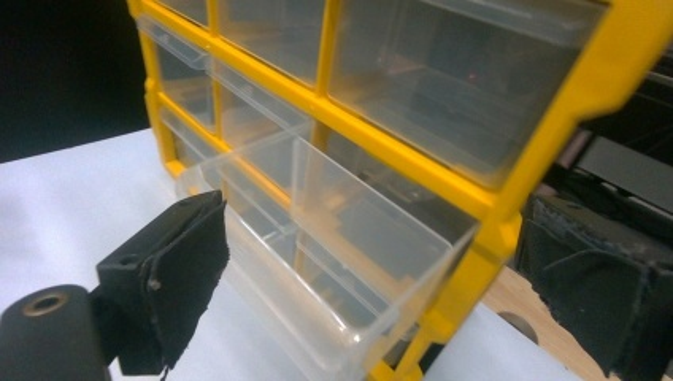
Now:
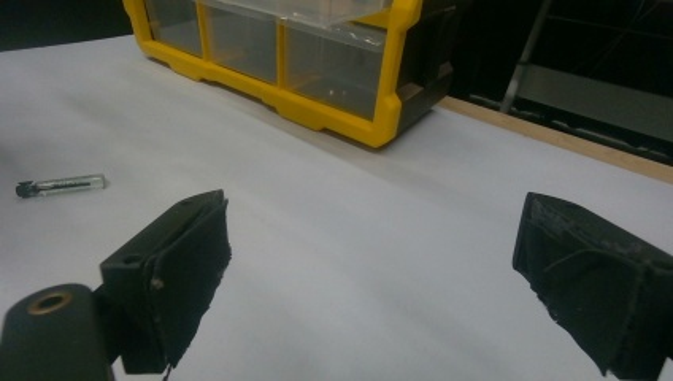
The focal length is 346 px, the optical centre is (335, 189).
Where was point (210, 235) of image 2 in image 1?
on the gripper
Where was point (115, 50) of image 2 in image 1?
[140, 155]
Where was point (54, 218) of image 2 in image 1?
out of view
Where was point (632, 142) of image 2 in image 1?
out of view
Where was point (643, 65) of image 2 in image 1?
out of view
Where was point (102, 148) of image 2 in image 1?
hidden
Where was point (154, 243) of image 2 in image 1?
on the gripper
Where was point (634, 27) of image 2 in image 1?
out of view
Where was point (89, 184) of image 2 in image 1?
out of view
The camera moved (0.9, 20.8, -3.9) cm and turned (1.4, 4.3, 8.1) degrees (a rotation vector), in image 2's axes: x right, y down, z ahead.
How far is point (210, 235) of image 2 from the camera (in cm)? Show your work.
Same point in image 1: it moves with the camera, so can't triangulate
Depth by eye ≈ 8.3 cm
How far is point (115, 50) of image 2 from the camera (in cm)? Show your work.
Same point in image 1: (140, 155)
Lens distortion: small
Corrected for the turn = (140, 155) rotated by (-1.4, -4.3, -8.1) degrees = (102, 193)
Shift in y = 193 − 50 = 143 px
Pixels from centre = 193 − 189 = 4 px
Depth = (focal length × move down − pixels from centre × move ahead) ÷ shift = (346 × 20.8 − 4 × (-3.9)) ÷ 143 = (7196.8 − (-15.6)) ÷ 143 = 7212.4 ÷ 143 = 50.4 cm
